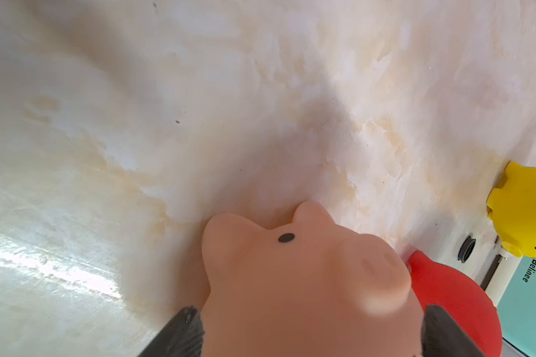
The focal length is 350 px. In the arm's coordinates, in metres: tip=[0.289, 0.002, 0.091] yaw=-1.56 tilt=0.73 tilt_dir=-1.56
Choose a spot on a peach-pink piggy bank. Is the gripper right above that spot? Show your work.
Peach-pink piggy bank: at (312, 316)
Going straight down, the gripper lands at: (182, 192)
Error right in the image ≈ 0.012 m
Error up in the image ≈ -0.017 m
Image right, in the arm's axes = (cos(yaw), sin(yaw)) = (cos(-1.56), sin(-1.56)) = (0.011, -1.000)
Image up, in the arm's axes = (-sin(yaw), cos(yaw)) = (1.000, 0.011)
Move = error right * image right + error up * image up = 0.012 * (0.011, -1.000) + (-0.017) * (1.000, 0.011) = (-0.017, -0.012) m
Goal = tip + move = (0.289, 0.002) + (-0.017, -0.012) = (0.272, -0.010) m
Length of the move = sqrt((-0.017)^2 + (-0.012)^2) = 0.021 m
Lined up (within 0.02 m)? 0.021 >= 0.02, so no
